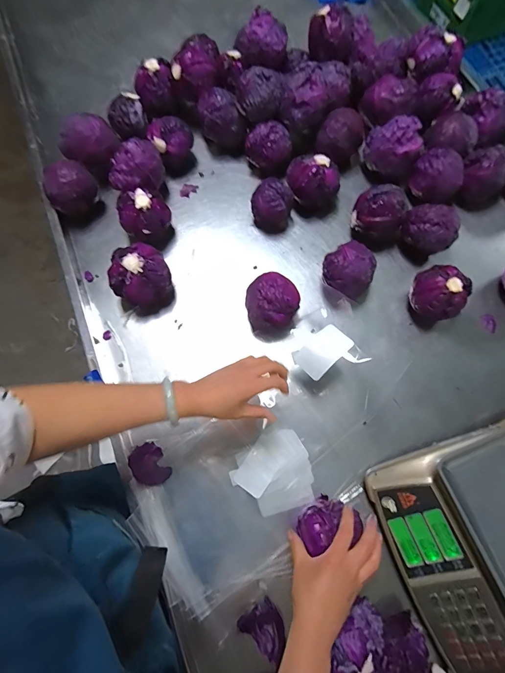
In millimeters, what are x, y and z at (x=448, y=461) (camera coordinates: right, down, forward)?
(300, 192, 505)

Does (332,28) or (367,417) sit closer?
(367,417)

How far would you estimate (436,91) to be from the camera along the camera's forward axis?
77.3 centimetres

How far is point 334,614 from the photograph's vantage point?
41.2 cm

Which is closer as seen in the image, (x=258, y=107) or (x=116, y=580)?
(x=116, y=580)

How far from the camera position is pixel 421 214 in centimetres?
67.6

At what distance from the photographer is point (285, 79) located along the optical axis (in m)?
0.724

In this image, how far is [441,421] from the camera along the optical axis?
2.086ft

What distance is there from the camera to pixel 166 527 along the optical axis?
57.3cm

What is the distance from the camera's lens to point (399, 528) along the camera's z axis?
1.811 feet

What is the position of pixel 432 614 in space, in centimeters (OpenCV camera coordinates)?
(27.9, 43.1, 51.3)

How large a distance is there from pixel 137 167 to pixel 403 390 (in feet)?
2.343

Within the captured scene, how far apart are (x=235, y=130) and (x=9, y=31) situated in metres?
0.820

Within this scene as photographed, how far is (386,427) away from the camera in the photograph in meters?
0.636

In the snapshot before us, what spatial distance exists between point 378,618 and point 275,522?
195mm

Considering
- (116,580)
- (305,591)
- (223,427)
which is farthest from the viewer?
(223,427)

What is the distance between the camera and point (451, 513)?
523 mm

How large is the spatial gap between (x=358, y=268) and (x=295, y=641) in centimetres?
56.6

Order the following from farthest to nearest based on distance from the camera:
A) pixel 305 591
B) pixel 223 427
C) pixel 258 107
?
pixel 258 107, pixel 223 427, pixel 305 591

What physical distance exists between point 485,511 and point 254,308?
500 millimetres

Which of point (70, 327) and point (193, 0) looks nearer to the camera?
point (193, 0)

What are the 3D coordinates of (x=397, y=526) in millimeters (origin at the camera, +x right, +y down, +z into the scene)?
(242, 318, 553)

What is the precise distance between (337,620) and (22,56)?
4.872 feet
